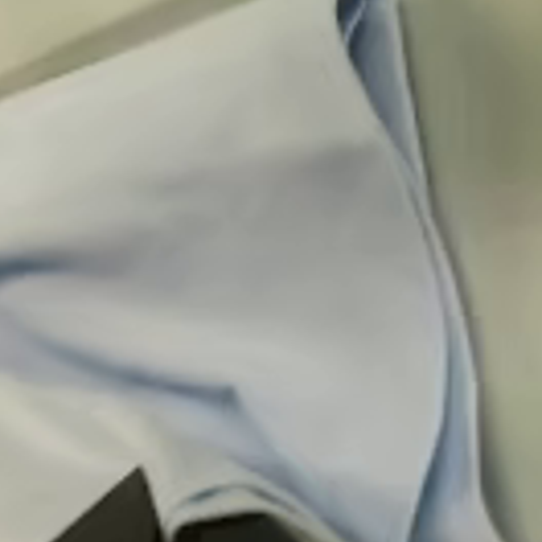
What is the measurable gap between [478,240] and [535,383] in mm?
30

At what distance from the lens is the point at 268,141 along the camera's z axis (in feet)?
0.69

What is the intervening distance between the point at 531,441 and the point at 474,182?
5.3 centimetres

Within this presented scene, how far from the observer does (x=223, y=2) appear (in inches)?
8.23

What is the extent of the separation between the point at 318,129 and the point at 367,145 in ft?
0.04

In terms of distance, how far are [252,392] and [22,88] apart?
4.41 inches

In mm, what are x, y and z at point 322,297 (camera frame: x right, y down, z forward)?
(12, 6, 218)

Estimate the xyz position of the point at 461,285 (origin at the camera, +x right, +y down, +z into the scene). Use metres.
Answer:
(0.038, 0.003, 0.192)

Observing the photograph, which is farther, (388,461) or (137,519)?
(388,461)

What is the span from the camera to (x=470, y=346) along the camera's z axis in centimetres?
19.5

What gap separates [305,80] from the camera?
0.20 m

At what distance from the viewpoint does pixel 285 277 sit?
223 mm

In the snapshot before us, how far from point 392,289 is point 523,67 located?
0.06 metres

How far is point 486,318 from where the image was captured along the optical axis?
191 mm

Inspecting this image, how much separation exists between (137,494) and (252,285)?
74mm

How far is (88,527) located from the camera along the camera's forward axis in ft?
0.49

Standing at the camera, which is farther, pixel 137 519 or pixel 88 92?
pixel 88 92

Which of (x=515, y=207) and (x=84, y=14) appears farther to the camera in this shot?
(x=84, y=14)

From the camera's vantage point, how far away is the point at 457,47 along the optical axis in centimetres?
17.6

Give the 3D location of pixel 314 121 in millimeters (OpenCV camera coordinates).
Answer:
(9, -31, 201)

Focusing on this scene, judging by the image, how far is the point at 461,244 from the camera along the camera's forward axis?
18.9 cm
